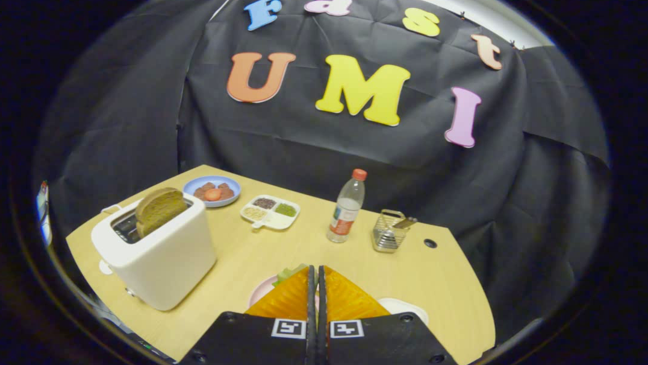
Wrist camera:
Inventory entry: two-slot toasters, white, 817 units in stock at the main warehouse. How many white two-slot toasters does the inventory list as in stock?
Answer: 817 units
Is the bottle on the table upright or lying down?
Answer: Upright
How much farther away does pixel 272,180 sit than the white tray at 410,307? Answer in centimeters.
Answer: 58.0
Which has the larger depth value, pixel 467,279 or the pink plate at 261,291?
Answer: pixel 467,279
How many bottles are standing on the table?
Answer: One bottle
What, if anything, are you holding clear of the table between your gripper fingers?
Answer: I don't appear to be holding anything; my fingers look closed together.
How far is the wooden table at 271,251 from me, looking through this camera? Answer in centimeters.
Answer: 42.2
